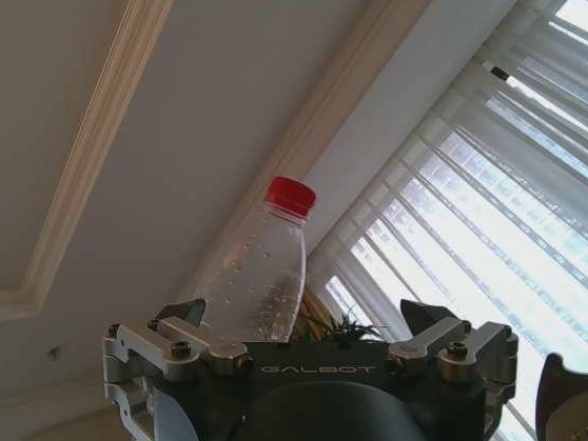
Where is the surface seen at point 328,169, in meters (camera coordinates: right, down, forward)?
(0.195, -0.290, 2.359)

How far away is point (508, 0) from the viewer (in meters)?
2.175

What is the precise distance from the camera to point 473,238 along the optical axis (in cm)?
250.6

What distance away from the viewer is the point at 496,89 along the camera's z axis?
245.5 cm

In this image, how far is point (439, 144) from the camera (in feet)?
8.751

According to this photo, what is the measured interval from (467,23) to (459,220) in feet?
3.680

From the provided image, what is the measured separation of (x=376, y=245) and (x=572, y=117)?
4.509 ft

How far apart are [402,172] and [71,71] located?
2074 millimetres

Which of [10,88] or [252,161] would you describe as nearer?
[10,88]

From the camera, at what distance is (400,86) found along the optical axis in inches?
85.70

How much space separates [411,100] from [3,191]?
207.3 centimetres

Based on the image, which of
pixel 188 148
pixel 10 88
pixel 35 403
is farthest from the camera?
pixel 35 403

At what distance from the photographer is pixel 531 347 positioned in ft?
7.492

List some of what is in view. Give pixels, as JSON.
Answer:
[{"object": "bottle", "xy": [258, 277]}]

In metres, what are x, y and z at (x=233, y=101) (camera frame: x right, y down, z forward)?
(-0.284, -0.558, 1.911)

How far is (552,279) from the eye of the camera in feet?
7.312

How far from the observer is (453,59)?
2.285 meters

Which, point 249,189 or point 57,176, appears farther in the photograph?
point 249,189
